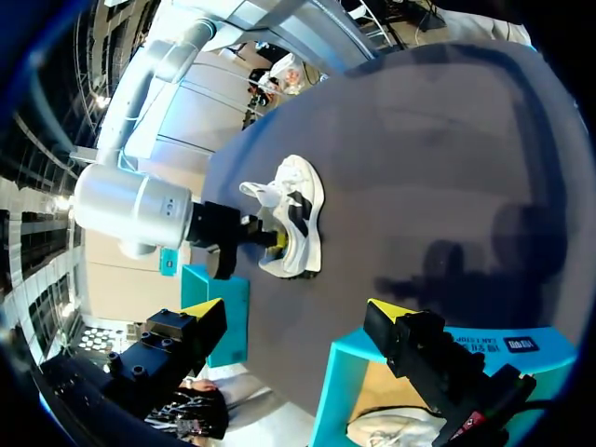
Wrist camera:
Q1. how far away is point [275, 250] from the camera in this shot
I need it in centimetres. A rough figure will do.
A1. Approx. 38cm.

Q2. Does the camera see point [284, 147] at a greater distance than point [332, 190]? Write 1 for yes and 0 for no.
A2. 1

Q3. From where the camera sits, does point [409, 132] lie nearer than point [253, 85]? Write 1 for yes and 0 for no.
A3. 1

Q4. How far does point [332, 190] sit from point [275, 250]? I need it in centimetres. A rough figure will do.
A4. Approx. 18cm.

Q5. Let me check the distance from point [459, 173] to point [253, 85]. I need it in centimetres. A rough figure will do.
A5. Approx. 296cm.

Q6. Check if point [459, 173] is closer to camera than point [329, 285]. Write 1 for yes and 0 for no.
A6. 1

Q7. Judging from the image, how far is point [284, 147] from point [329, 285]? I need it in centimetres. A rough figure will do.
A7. Approx. 42cm.

